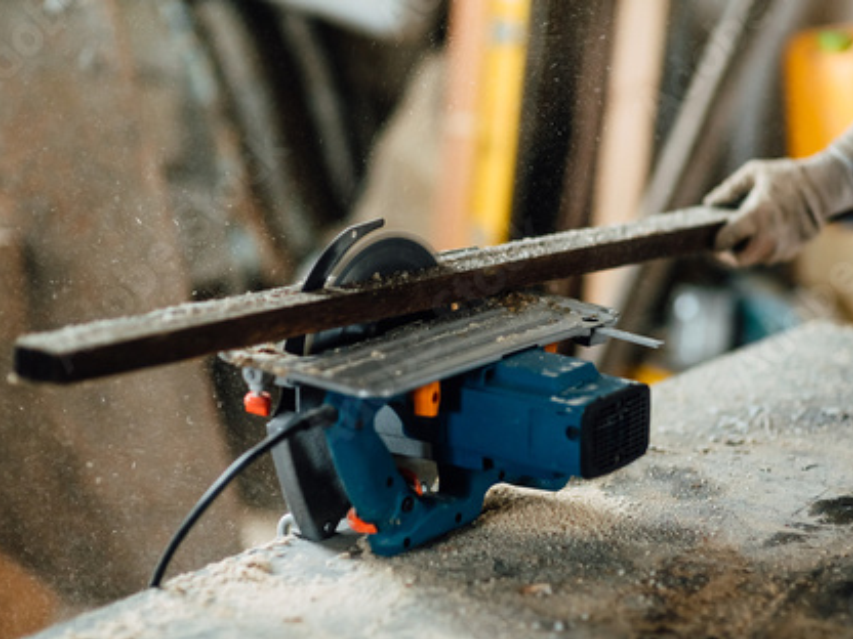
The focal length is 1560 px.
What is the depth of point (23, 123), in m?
1.460
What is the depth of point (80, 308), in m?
1.336
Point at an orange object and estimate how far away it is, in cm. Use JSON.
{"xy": [849, 76], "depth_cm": 236.3}
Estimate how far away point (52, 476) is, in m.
1.312
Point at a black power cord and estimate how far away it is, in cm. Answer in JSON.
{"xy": [230, 474], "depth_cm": 110.5}
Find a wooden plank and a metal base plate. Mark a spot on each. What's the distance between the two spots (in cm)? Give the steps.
Wooden plank: at (359, 300), depth: about 116.0 cm
Metal base plate: at (435, 347), depth: about 115.2 cm
Gap in the image plane: about 6.7 cm
Depth gap = 116.0 - 115.2 = 0.8 cm
Straight-line distance = sqrt(gap in the image plane^2 + depth gap^2) = sqrt(6.7^2 + 0.8^2) = 6.7 cm
